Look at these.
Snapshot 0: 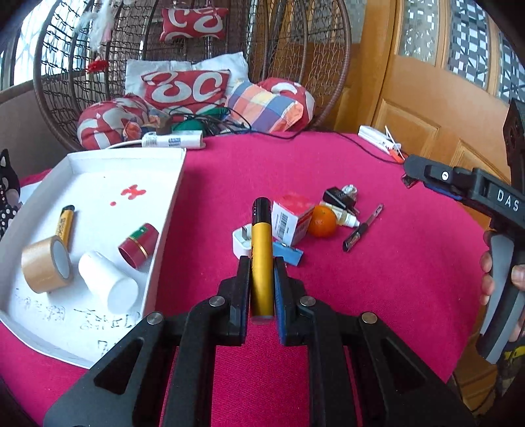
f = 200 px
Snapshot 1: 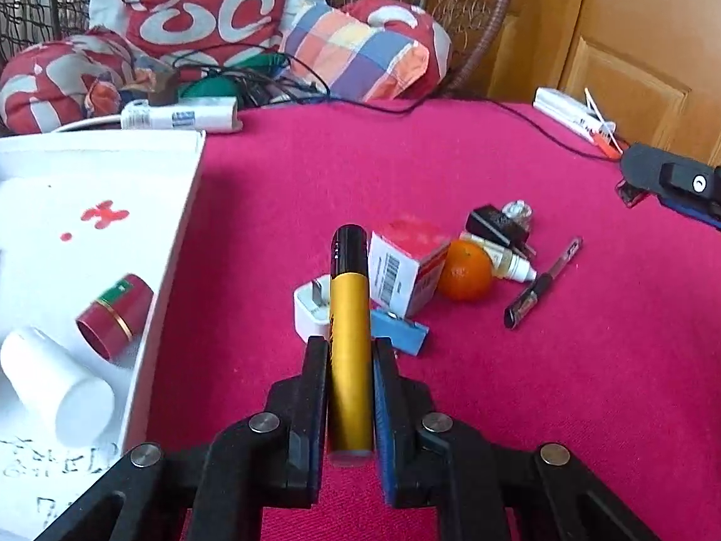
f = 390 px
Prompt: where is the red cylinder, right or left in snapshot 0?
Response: left

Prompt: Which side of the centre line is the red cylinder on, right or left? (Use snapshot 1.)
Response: left

